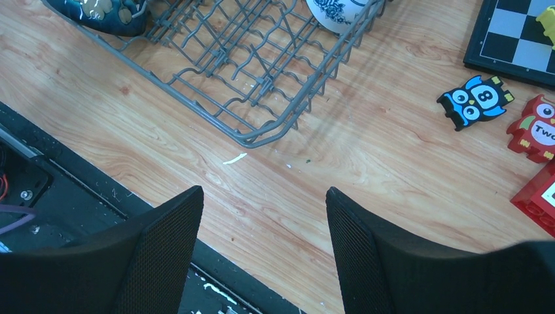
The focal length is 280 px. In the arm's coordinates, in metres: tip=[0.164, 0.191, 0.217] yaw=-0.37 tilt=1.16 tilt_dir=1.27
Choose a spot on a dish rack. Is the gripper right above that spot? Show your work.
Dish rack: pixel (249, 49)
Spot straight below the gripper: (295, 218)
Offset right in the picture: about -0.059 m
Offset up in the picture: about 0.233 m
Picture right, in the arm's axes = (cos(yaw), sin(yaw)) = (cos(-0.37), sin(-0.37)) = (0.932, -0.362)
Picture up, in the arm's axes = (-sin(yaw), cos(yaw)) = (0.362, 0.932)
Move = offset right * picture right + offset up * picture up = -0.059 * (0.932, -0.362) + 0.233 * (0.362, 0.932) = (0.029, 0.239) m
New position = tip + move = (0.164, 0.191) + (0.029, 0.239) = (0.193, 0.430) m
Length of the move = sqrt(0.029^2 + 0.239^2) = 0.241 m
Lined up (within 0.02 m)? 0.241 >= 0.02, so no
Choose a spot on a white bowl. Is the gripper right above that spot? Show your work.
White bowl: pixel (334, 12)
Spot straight below the gripper: (295, 218)
Offset right in the picture: about 0.057 m
Offset up in the picture: about 0.238 m
Picture right, in the arm's axes = (cos(yaw), sin(yaw)) = (cos(-0.37), sin(-0.37)) = (0.932, -0.362)
Picture up, in the arm's axes = (-sin(yaw), cos(yaw)) = (0.362, 0.932)
Move = offset right * picture right + offset up * picture up = 0.057 * (0.932, -0.362) + 0.238 * (0.362, 0.932) = (0.139, 0.201) m
New position = tip + move = (0.164, 0.191) + (0.139, 0.201) = (0.303, 0.392) m
Length of the move = sqrt(0.139^2 + 0.201^2) = 0.244 m
Lined up (within 0.02 m)? 0.244 >= 0.02, so no
